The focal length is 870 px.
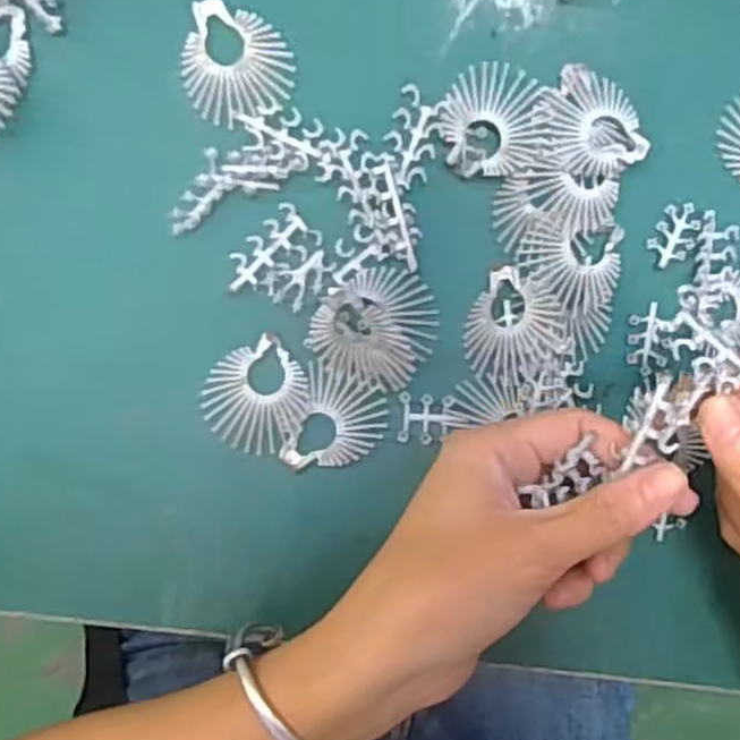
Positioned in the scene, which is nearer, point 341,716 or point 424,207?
point 341,716

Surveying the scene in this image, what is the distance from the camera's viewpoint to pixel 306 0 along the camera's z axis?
1.200 ft

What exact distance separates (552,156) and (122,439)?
0.20m

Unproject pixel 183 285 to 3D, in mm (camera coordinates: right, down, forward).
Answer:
(-69, -29, 351)

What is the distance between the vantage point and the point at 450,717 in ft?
1.41

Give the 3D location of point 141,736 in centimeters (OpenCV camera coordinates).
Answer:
(-8.0, 12.7, 29.1)

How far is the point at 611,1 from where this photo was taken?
368 mm

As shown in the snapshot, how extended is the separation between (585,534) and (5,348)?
0.23 m

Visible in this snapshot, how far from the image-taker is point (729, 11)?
36.7cm

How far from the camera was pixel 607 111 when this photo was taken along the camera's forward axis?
0.35m

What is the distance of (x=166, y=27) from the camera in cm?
36.2

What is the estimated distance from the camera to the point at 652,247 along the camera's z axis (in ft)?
1.16

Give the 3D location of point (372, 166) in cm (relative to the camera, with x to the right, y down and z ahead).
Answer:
(0.3, -7.4, 35.2)

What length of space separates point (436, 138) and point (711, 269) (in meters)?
0.12

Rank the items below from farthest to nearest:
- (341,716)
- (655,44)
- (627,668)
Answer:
(655,44) > (627,668) > (341,716)

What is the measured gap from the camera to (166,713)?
29.6 cm

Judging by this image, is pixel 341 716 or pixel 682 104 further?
pixel 682 104

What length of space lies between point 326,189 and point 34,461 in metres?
0.15

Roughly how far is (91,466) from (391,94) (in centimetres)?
18.3

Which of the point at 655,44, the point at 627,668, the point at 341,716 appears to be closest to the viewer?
the point at 341,716

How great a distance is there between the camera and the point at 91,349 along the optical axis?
35.0 centimetres

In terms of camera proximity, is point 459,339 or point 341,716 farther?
point 459,339

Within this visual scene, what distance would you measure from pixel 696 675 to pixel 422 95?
25.4cm
